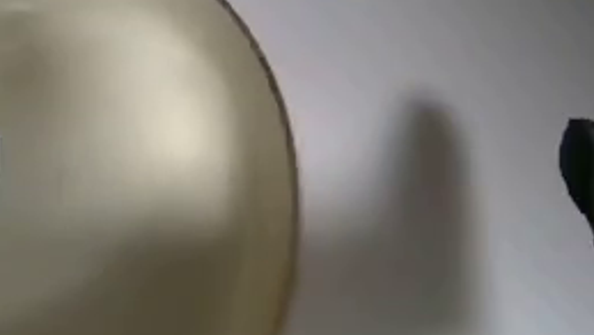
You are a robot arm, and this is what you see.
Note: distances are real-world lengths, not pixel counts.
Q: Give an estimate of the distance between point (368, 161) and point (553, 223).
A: approx. 4.0 centimeters
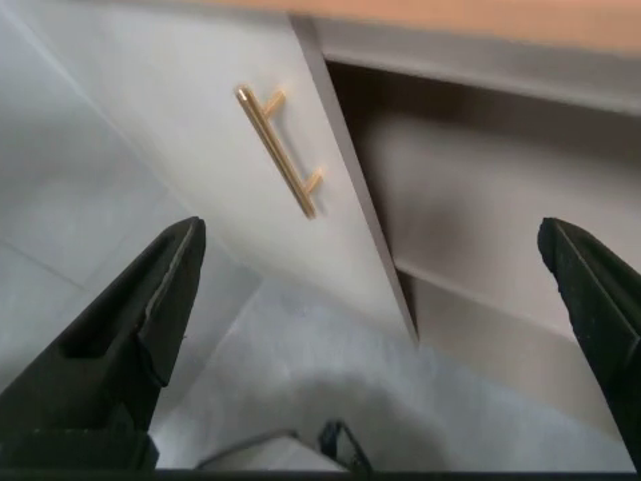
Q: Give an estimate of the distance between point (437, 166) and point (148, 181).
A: approx. 46.5 centimeters
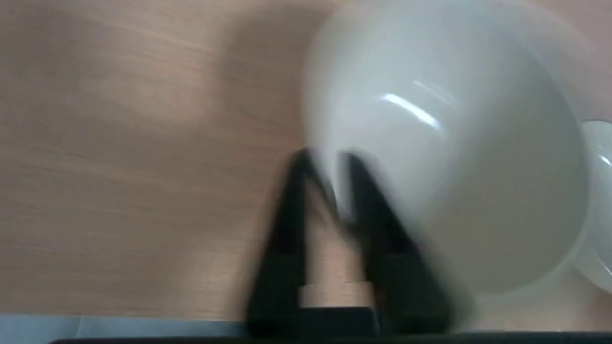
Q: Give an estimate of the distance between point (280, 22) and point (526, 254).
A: approx. 17.9 centimeters
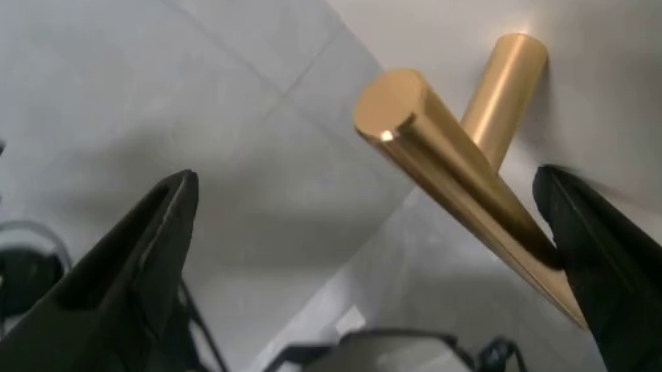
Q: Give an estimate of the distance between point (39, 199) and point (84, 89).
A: approx. 17.4 centimeters
